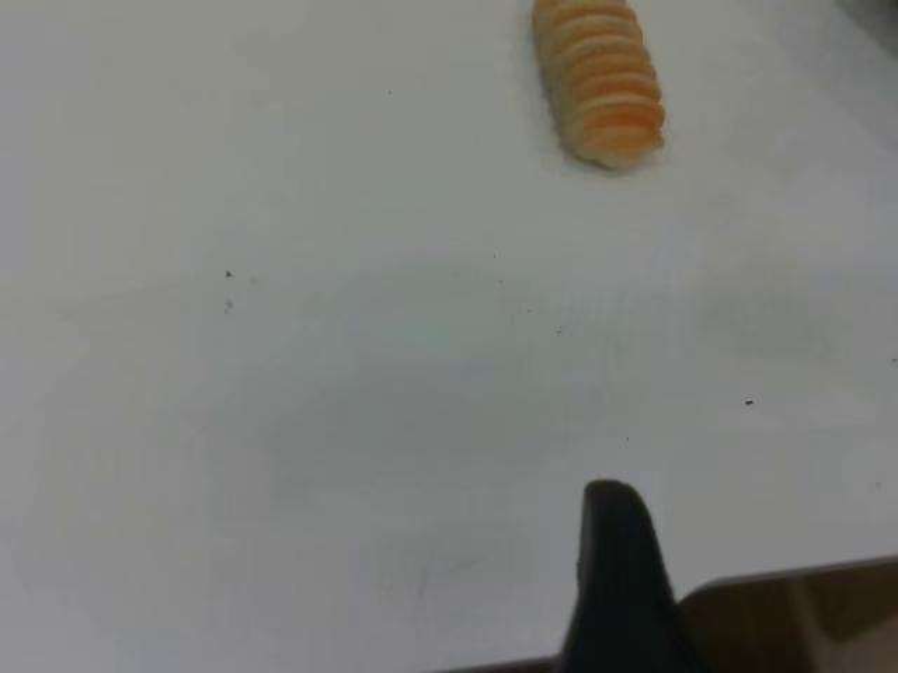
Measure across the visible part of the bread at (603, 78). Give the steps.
True size ~ 6.4 cm
Opposite edges: (548, 92), (652, 66)
Apparent size = sqrt((652 - 548)**2 + (92 - 66)**2) = 107 px
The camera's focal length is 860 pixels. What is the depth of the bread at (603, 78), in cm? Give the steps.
Depth = focal length * true size / apparent size = 860 * 6.4 / 107 = 51.4 cm
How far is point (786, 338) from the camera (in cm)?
47.7
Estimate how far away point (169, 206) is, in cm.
51.3
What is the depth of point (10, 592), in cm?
41.3
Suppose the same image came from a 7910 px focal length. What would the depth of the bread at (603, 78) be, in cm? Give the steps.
Depth = focal length * true size / apparent size = 7910 * 6.4 / 107 = 473.1 cm
